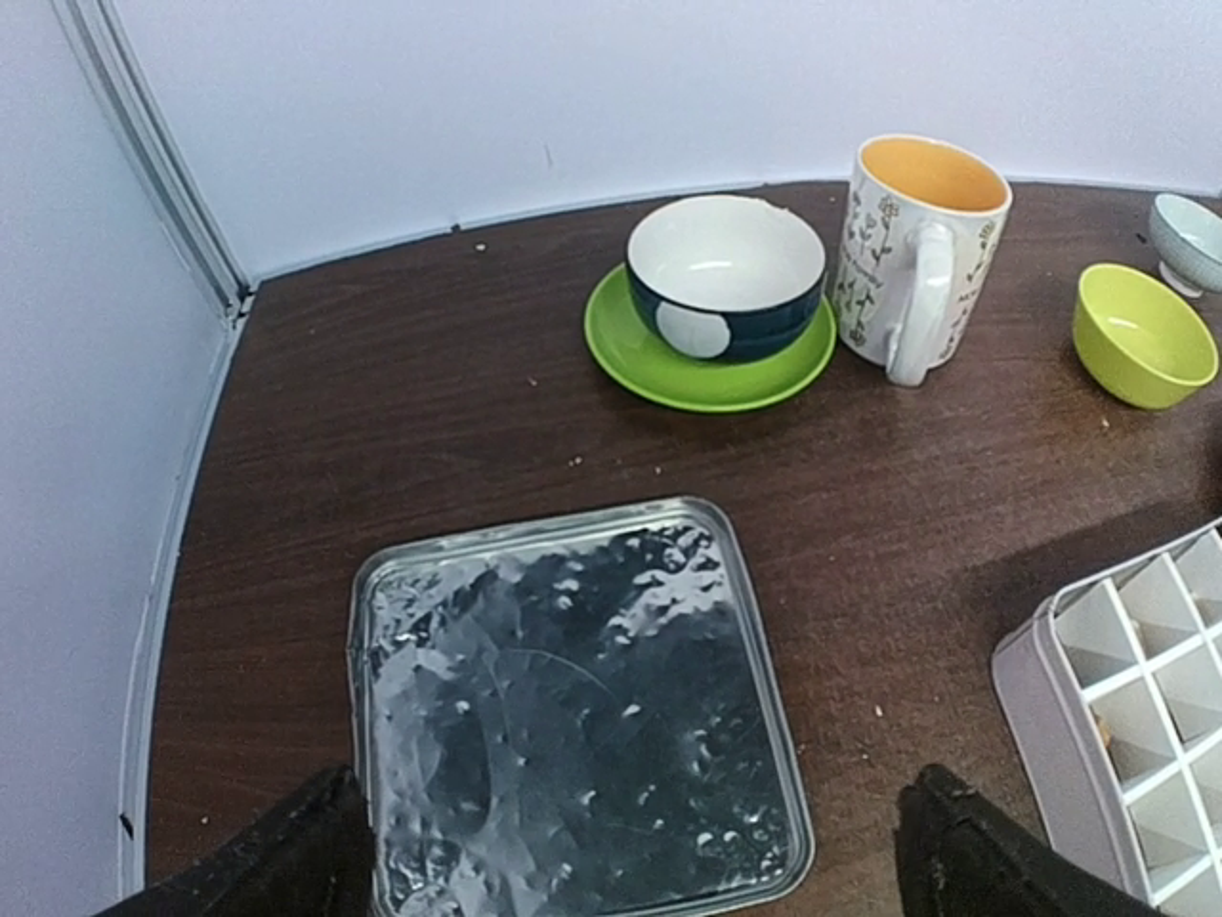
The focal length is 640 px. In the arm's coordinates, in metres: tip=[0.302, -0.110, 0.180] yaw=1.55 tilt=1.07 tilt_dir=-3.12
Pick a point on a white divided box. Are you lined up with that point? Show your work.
White divided box: pixel (1110, 679)
Where the gripper would land, going straight down: (660, 858)
Gap right in the image ~ 0.186 m
Gap up in the image ~ 0.044 m
Image right, in the arm's axes = (cos(yaw), sin(yaw)) = (cos(1.55), sin(1.55)) = (0.021, 1.000)
Image up, in the arm's axes = (-sin(yaw), cos(yaw)) = (-1.000, 0.021)
Move = gap right * image right + gap up * image up = 0.186 * (0.021, 1.000) + 0.044 * (-1.000, 0.021) = (-0.040, 0.187) m
Goal = tip + move = (0.302, -0.110) + (-0.040, 0.187) = (0.262, 0.077) m
Distance to move = sqrt((-0.040)**2 + 0.187**2) = 0.191 m
Lined up (within 0.02 m)? 0.191 >= 0.02, so no
